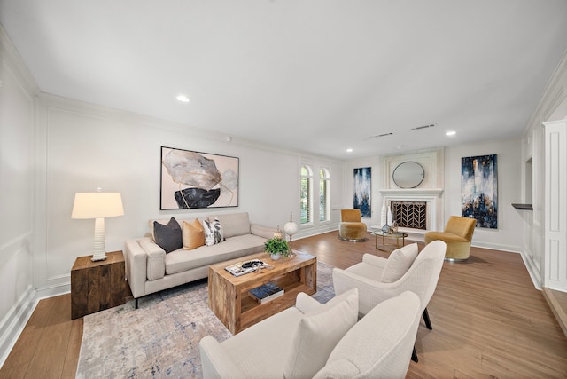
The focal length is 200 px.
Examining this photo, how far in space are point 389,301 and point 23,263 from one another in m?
3.54

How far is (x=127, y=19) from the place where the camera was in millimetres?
1434

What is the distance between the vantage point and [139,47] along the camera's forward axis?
1691 mm

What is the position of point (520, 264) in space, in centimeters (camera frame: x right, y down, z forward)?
(425, 133, 367)

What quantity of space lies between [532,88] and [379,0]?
2468 millimetres

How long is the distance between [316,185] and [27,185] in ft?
18.3

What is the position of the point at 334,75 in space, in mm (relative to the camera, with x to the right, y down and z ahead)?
(519, -1164, 2084)

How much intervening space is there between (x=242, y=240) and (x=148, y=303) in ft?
5.01

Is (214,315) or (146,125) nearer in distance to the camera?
(214,315)

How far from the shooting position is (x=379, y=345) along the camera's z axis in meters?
0.62

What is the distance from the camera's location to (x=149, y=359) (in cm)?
162

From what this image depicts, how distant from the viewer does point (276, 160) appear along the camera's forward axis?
5.14 m

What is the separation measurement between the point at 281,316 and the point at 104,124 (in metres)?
3.39

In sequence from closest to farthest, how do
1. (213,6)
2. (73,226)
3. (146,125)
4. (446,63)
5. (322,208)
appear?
(213,6), (446,63), (73,226), (146,125), (322,208)

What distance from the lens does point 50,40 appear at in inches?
63.8

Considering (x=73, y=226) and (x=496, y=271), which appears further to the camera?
(x=496, y=271)

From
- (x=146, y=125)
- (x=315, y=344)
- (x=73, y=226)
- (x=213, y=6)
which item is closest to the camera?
(x=315, y=344)

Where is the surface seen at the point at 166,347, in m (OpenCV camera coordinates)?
(-0.99, 1.34, 1.74)

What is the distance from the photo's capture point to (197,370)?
1.51 metres

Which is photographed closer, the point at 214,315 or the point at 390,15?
the point at 390,15

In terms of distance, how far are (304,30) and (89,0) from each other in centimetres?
140

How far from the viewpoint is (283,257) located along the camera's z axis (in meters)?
2.64

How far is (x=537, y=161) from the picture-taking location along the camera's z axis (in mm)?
3061
